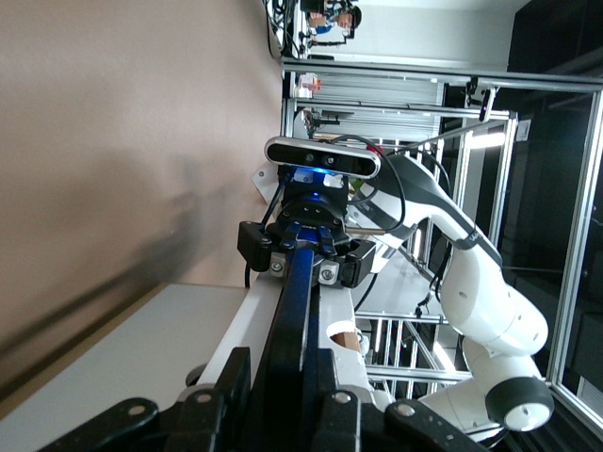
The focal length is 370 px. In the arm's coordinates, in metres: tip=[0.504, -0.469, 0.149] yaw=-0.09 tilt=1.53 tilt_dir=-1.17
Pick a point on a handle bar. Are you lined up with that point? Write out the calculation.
Handle bar: pixel (294, 301)
Going straight down, the gripper lands at: (281, 368)
Gap right in the image ≈ 0.029 m
Gap up in the image ≈ 0.010 m
Image right, in the arm's axes = (cos(yaw), sin(yaw)) = (cos(-0.09), sin(-0.09)) = (0.996, -0.090)
Image up, in the arm's axes = (-sin(yaw), cos(yaw)) = (0.090, 0.996)
Move = gap right * image right + gap up * image up = 0.029 * (0.996, -0.090) + 0.010 * (0.090, 0.996) = (0.030, 0.007) m
Goal = tip + move = (0.504, -0.469) + (0.030, 0.007) = (0.534, -0.462) m
Distance to move = sqrt(0.030^2 + 0.007^2) = 0.031 m
Lined up (within 0.02 m)? 0.031 >= 0.02, so no
